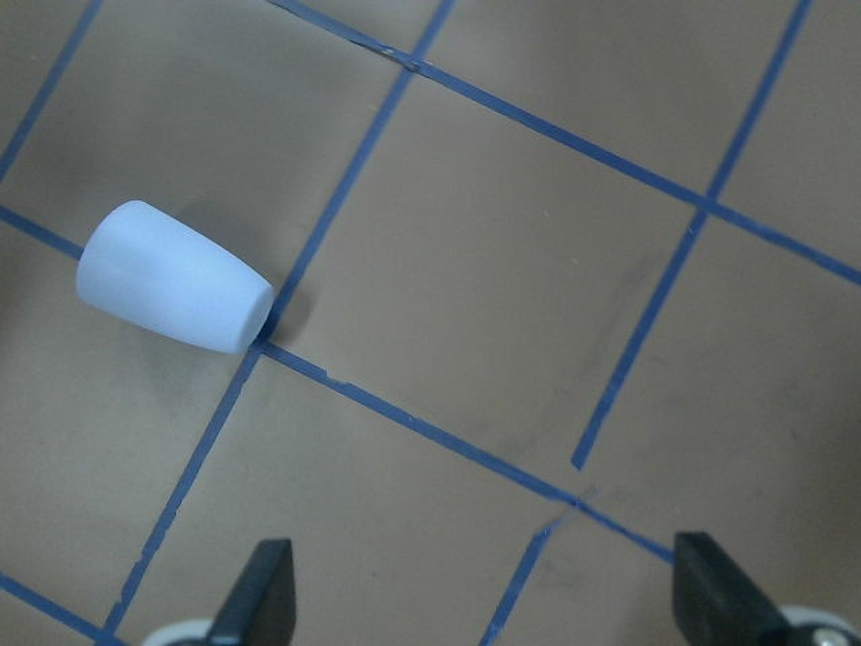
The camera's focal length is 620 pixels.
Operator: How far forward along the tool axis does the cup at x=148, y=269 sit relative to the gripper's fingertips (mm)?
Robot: Roughly 255mm ahead of the tips.
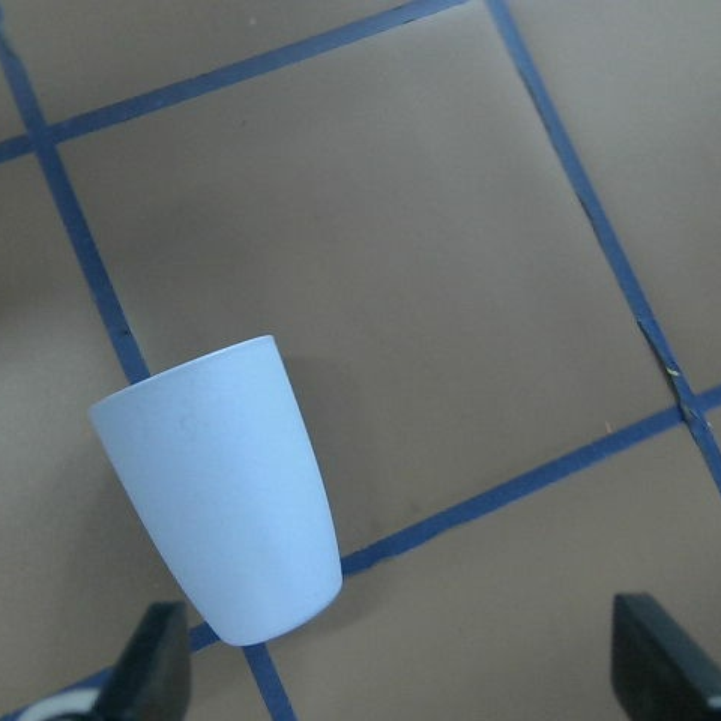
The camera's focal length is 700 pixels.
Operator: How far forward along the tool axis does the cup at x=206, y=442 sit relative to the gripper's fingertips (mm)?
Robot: Roughly 87mm ahead of the tips.
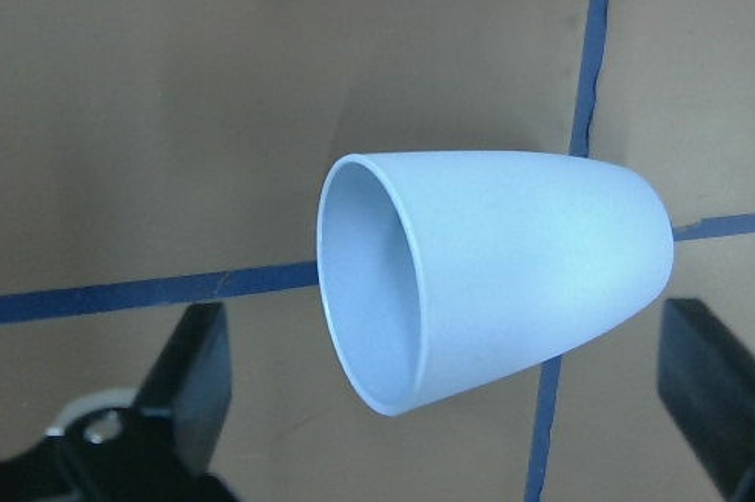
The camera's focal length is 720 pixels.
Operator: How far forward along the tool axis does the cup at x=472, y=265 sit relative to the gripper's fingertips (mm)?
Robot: Roughly 36mm ahead of the tips.
